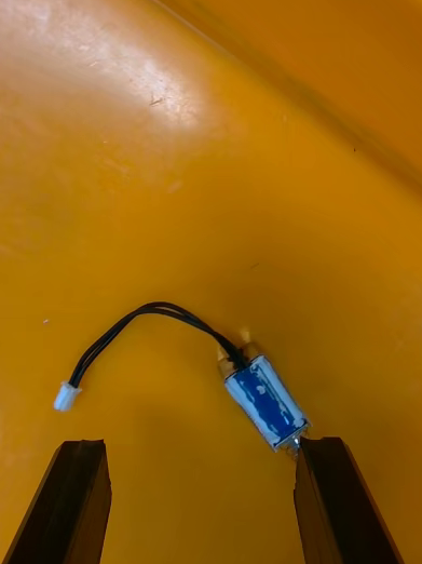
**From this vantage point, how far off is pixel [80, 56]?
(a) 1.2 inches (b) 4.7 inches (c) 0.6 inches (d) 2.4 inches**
b

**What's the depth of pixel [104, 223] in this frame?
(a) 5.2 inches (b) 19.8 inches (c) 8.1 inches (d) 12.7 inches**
a

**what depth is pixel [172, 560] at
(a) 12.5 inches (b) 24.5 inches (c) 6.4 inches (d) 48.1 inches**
c

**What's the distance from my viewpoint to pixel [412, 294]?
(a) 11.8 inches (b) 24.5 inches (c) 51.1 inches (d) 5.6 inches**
d

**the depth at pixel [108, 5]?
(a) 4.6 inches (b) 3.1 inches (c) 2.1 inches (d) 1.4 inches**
a

